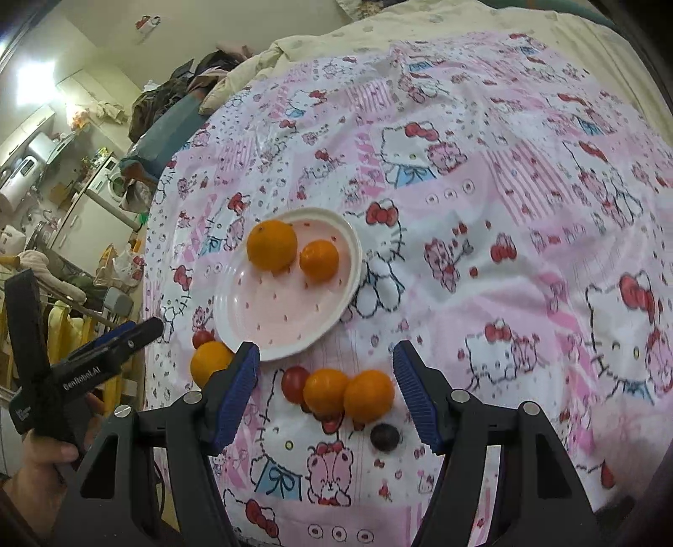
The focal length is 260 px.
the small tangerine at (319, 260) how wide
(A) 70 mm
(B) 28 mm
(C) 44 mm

C

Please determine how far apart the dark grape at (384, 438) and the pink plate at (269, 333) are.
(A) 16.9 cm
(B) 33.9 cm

A

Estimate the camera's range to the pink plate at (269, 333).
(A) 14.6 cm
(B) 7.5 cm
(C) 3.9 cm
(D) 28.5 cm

D

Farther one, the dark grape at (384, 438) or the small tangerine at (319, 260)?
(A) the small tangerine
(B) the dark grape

A

